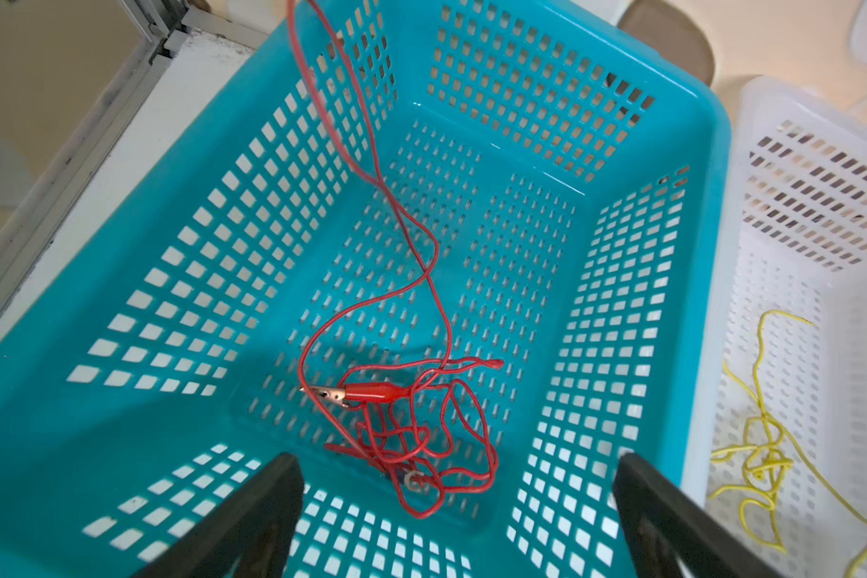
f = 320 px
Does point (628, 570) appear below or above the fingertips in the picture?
below
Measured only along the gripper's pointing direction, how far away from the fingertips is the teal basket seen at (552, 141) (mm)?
235
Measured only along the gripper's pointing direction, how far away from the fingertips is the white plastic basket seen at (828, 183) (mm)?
214
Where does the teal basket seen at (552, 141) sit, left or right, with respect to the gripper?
right
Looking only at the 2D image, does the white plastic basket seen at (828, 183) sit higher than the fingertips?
yes
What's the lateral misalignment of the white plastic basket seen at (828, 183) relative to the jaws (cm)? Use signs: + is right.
31.4
